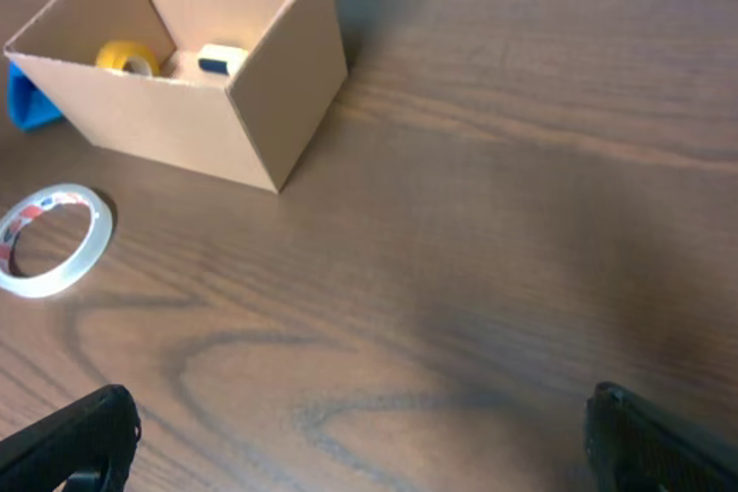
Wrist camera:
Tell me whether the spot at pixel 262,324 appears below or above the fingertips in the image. Above
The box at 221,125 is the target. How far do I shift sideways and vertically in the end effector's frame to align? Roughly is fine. Left 3 inches / up 1 inch
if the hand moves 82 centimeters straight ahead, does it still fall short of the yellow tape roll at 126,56 No
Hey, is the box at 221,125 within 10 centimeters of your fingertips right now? No
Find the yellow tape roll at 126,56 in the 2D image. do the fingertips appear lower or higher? Lower
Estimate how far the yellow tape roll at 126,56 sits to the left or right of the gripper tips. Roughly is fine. Left 8 inches
